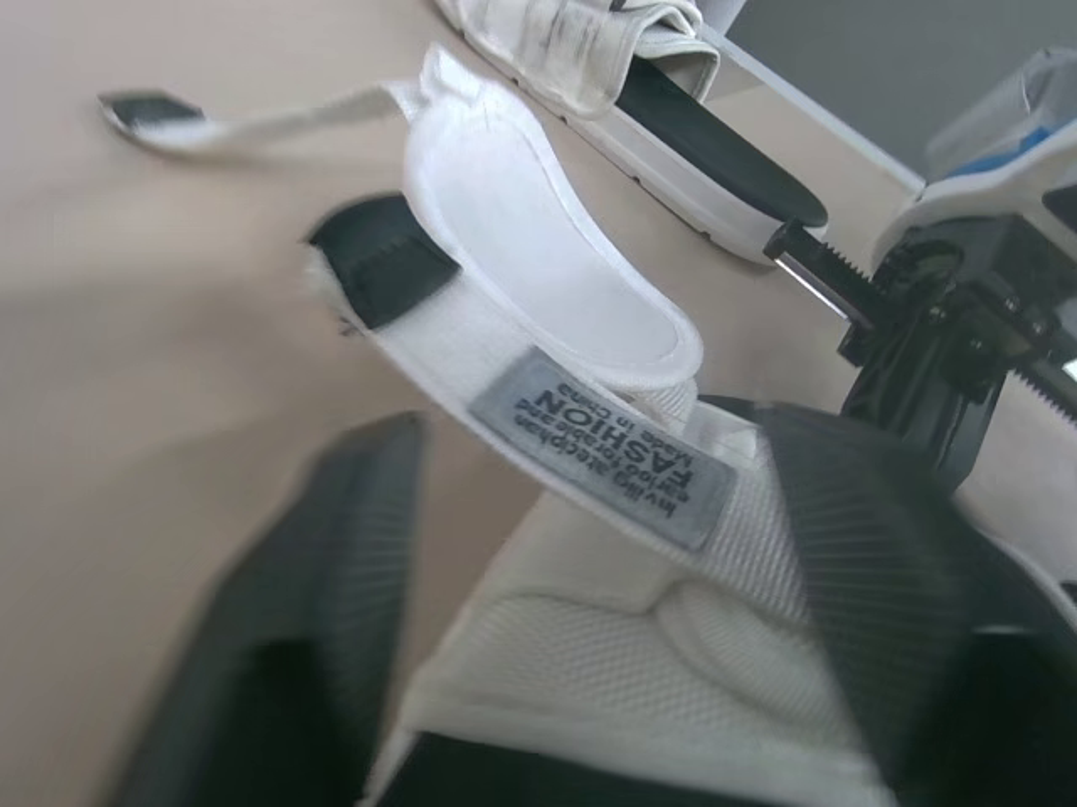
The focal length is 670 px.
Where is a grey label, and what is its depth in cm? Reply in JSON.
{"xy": [604, 449], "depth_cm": 9.1}
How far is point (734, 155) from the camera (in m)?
0.314
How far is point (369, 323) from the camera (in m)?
0.093
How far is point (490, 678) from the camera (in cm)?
10.3
